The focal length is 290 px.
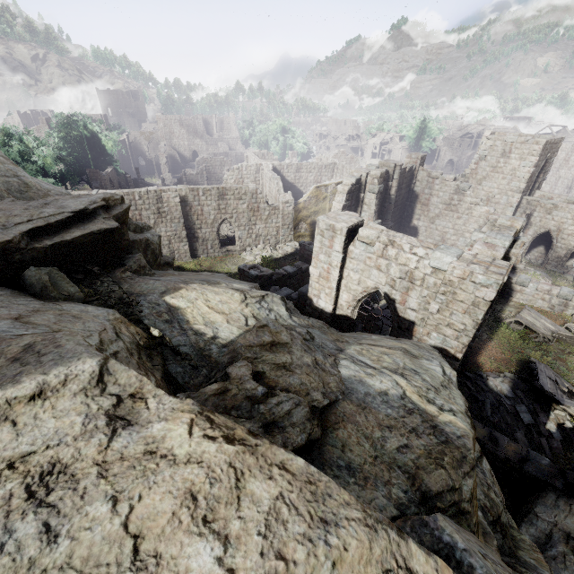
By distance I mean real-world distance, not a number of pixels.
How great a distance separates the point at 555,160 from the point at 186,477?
6682 cm

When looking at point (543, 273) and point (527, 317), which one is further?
point (543, 273)

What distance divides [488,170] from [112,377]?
32953 mm

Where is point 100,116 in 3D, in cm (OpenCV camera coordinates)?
(-4390, -4011, 6738)

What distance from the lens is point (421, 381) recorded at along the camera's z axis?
5.00 metres

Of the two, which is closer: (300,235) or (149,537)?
(149,537)

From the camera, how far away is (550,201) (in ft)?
79.9

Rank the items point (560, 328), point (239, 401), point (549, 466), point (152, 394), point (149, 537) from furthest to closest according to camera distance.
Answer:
1. point (560, 328)
2. point (549, 466)
3. point (239, 401)
4. point (152, 394)
5. point (149, 537)

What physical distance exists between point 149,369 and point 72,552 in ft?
10.8

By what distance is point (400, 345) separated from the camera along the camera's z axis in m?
6.30

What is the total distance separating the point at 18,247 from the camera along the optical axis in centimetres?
590

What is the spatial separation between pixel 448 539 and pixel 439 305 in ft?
23.6

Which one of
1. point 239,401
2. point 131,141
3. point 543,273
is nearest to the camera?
point 239,401

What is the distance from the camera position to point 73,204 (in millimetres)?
7863

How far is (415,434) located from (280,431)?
2.05 meters

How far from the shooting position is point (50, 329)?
12.8 feet

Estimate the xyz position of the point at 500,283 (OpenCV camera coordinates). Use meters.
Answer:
(5.50, -0.08, 7.41)

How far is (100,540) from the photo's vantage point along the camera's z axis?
144cm

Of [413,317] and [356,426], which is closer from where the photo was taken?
[356,426]

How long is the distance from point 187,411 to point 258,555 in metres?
1.01

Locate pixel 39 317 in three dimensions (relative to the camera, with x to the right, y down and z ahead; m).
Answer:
(-3.70, 0.45, 4.30)

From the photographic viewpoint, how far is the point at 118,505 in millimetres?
1562

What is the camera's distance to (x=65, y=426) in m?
1.90
